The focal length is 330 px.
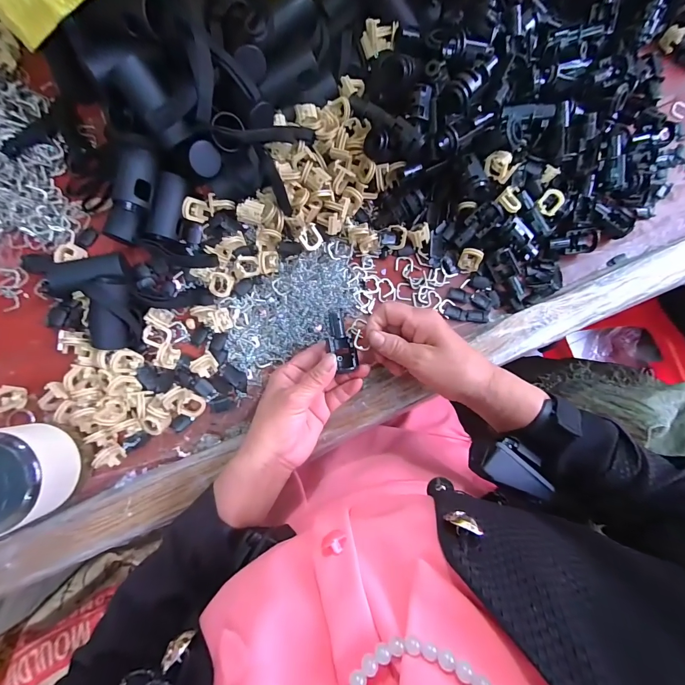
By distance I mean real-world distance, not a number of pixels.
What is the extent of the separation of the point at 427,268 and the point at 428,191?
0.08 meters

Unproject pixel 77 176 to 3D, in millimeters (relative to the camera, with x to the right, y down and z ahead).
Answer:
(-266, -166, 336)

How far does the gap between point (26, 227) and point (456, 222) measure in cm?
43.7

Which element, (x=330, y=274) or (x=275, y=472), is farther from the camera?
(x=330, y=274)

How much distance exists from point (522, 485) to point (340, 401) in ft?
0.55

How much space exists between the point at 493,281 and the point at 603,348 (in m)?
0.96

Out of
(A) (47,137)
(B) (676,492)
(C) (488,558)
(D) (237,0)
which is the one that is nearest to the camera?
(C) (488,558)

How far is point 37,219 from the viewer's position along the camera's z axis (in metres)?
0.33

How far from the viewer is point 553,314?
357 mm

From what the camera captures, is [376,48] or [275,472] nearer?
[275,472]

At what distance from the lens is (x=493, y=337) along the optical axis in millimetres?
352

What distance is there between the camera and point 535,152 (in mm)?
352

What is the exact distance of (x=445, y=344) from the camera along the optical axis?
10.45 inches

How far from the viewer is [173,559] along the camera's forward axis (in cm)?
24.2

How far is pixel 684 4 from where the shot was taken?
0.38 metres

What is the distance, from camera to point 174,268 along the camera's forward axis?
34.4cm

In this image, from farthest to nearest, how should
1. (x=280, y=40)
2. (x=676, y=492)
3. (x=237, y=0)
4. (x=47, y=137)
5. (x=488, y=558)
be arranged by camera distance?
(x=47, y=137) → (x=280, y=40) → (x=237, y=0) → (x=676, y=492) → (x=488, y=558)

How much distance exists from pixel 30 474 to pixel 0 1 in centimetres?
35.5

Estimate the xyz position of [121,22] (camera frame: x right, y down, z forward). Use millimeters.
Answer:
(-168, -242, 254)

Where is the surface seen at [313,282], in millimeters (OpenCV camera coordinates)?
(-29, -61, 341)

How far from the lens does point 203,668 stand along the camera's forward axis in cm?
15.5

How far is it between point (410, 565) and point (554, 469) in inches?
6.77

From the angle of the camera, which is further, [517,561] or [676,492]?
[676,492]
